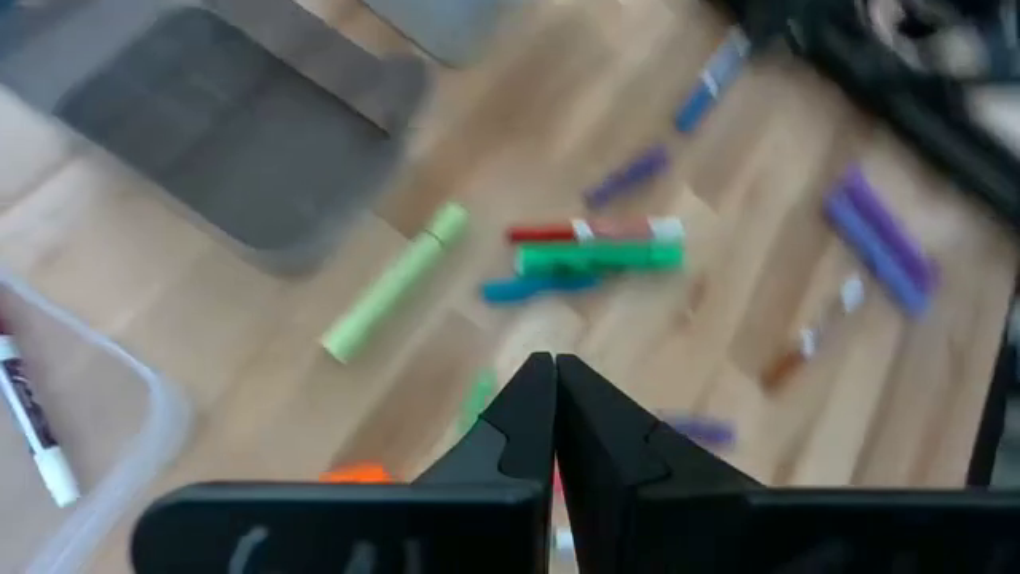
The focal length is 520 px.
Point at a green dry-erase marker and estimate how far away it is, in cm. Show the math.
Position in the image: (345, 337)
Edge pixels: (332, 352), (461, 207)
Apparent size = sqrt((461 - 332)^2 + (352 - 207)^2) = 194 px
Actual size: about 12.0 cm
Depth = focal length * actual size / apparent size = 520 * 12.0 / 194 = 32.2 cm
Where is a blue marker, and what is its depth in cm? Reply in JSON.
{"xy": [724, 66], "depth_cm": 44.6}
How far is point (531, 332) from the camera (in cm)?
34.0
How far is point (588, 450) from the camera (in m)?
0.08
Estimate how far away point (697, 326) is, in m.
0.37
